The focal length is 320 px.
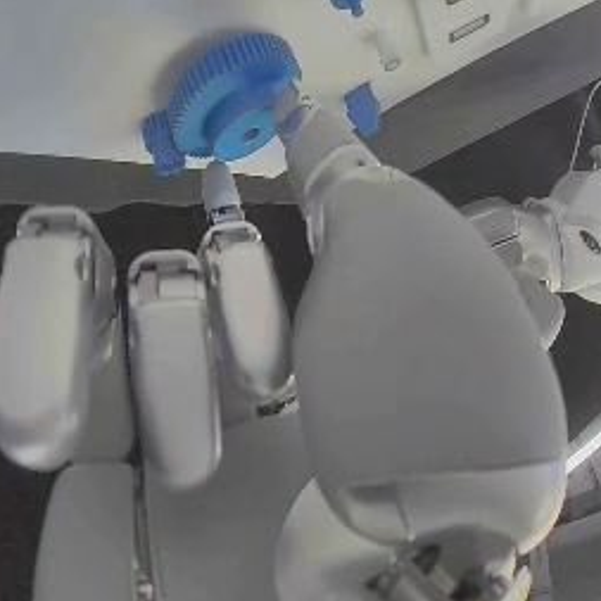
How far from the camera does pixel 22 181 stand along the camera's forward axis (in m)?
0.133

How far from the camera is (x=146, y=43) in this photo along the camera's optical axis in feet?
0.304

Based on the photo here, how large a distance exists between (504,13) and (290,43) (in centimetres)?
12.6

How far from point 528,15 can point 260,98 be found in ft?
0.562

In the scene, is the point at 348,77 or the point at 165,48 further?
the point at 348,77

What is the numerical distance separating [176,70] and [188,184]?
0.133m

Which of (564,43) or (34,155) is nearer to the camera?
(34,155)

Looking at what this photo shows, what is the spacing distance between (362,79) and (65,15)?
16.7cm

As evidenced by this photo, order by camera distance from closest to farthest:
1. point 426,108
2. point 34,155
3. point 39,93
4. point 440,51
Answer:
1. point 39,93
2. point 34,155
3. point 440,51
4. point 426,108

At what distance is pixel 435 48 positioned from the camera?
0.150 meters

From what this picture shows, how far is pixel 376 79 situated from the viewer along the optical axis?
0.607 ft

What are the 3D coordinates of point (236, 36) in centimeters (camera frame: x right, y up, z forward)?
(-2.7, 8.3, 10.7)

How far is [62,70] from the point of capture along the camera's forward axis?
8.3 cm

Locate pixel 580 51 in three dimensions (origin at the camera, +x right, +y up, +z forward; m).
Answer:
(0.313, 0.203, 0.221)

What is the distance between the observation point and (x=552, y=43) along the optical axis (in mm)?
191

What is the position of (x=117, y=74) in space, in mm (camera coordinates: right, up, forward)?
(-73, 67, 100)

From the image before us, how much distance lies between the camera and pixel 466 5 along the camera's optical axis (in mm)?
115

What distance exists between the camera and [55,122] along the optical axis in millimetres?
106

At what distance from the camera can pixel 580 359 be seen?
952mm

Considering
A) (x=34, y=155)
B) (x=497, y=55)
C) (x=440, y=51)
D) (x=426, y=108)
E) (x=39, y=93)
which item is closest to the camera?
(x=39, y=93)

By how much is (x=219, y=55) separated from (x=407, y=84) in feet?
0.525

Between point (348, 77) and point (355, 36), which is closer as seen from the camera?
point (355, 36)

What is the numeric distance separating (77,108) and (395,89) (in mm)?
205
